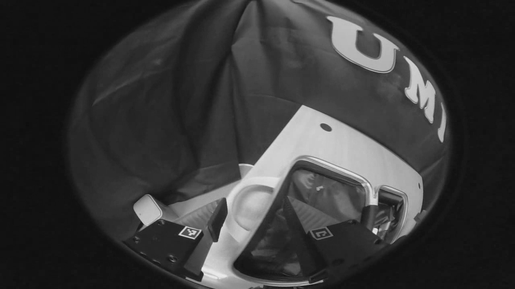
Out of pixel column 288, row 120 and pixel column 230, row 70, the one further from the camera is pixel column 288, row 120.
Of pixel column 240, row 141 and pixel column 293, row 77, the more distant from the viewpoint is pixel column 240, row 141.
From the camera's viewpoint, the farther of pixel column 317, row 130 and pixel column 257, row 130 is pixel column 257, row 130.
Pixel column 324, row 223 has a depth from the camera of 7.4cm.
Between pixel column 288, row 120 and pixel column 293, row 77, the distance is 25.3cm.
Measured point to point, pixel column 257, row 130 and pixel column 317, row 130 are 41.9cm apart.
